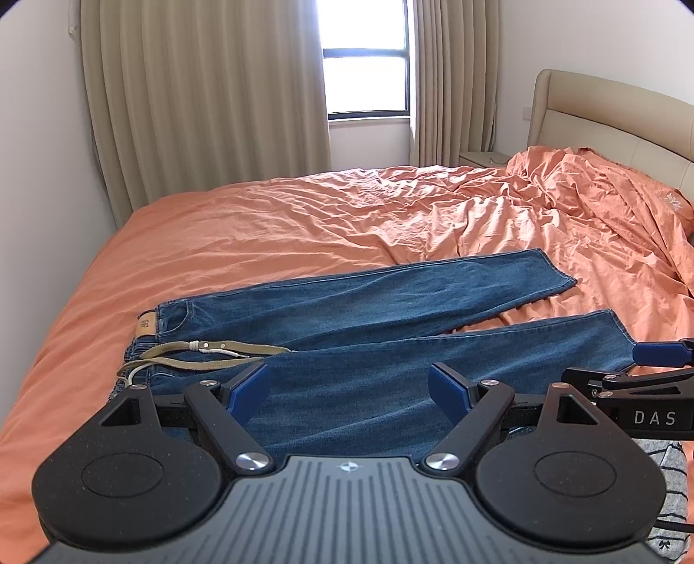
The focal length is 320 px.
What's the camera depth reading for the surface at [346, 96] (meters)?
Approximately 1.64 m.
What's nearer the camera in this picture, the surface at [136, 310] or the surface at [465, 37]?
The surface at [136, 310].
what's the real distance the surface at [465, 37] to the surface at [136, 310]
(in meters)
Approximately 2.00 m.
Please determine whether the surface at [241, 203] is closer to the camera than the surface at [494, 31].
Yes.
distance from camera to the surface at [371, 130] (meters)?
Approximately 1.67 m.
